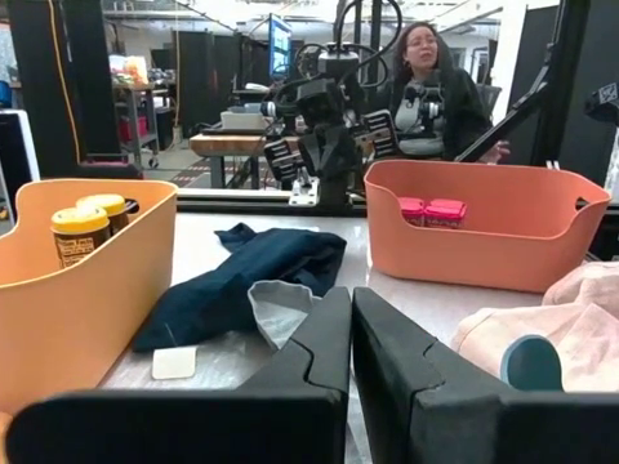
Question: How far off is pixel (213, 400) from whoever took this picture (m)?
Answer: 0.035m

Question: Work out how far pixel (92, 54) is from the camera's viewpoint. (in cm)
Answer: 369.8cm

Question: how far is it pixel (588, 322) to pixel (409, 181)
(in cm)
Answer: 35.4cm

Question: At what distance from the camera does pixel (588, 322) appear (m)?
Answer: 0.319m

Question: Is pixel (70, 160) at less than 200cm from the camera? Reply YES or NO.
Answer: NO

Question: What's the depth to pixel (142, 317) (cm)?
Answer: 41.1cm

